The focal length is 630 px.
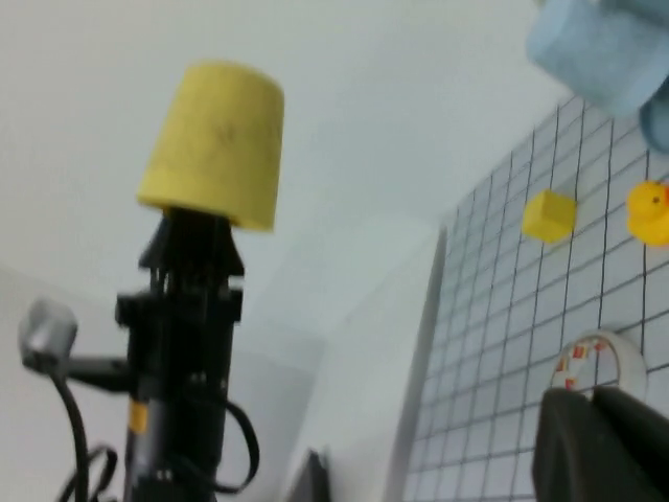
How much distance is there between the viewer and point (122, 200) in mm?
1230

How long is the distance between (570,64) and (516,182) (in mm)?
359

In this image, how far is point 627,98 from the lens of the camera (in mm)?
429

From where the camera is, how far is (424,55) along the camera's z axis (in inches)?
29.80

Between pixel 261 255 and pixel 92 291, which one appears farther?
pixel 92 291

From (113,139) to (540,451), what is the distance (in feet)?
3.481

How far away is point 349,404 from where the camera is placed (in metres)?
1.149

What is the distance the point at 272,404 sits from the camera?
1584mm

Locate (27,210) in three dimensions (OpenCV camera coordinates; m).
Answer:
(-0.652, -0.106, 1.389)

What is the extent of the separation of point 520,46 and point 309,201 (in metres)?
0.471

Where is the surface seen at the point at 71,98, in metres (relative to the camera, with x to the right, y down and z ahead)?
(-0.402, -0.253, 1.004)

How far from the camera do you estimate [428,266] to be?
3.288 ft

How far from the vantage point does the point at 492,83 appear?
766 millimetres

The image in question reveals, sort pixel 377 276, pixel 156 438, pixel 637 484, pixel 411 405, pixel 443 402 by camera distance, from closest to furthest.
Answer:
1. pixel 637 484
2. pixel 156 438
3. pixel 443 402
4. pixel 411 405
5. pixel 377 276

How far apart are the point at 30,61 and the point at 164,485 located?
2.575 feet

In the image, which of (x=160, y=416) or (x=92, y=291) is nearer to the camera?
(x=160, y=416)

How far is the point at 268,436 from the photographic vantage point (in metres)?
1.545
